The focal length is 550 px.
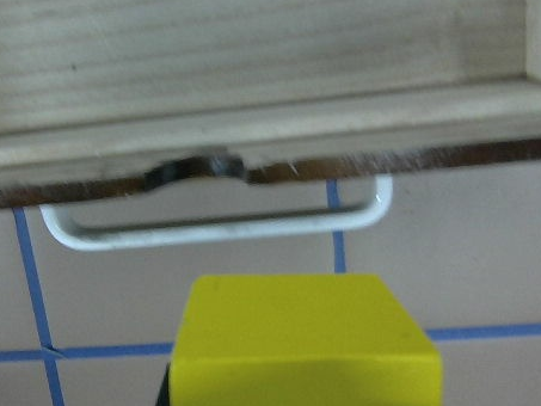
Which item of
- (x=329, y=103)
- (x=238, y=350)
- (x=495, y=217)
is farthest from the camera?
(x=495, y=217)

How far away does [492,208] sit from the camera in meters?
0.41

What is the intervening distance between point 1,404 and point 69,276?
5.26 inches

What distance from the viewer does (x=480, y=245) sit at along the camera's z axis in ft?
1.35

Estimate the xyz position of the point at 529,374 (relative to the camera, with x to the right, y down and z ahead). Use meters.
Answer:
(0.196, 0.130, 0.430)

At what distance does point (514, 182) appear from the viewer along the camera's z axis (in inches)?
15.76

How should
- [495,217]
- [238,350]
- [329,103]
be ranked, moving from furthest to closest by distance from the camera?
[495,217]
[329,103]
[238,350]

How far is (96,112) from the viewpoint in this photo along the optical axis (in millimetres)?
287

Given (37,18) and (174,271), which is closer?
(37,18)

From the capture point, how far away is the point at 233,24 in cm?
27.7

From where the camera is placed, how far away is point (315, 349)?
11.7cm

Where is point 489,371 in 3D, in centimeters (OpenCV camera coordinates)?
(16.6, 12.9, 43.3)

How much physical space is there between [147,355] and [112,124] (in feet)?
0.74

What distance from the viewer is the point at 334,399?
11.5cm

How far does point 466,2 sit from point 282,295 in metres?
0.20

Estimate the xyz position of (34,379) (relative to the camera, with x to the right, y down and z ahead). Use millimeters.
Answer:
(-193, 144, 447)

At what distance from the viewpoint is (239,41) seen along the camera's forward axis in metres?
0.28

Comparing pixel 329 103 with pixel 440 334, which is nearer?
pixel 329 103

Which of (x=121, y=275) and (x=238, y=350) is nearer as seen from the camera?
(x=238, y=350)

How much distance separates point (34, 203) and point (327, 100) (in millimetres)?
148

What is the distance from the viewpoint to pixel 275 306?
0.457ft

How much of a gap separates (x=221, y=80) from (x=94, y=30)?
0.229 ft

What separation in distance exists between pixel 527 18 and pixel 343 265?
0.698ft
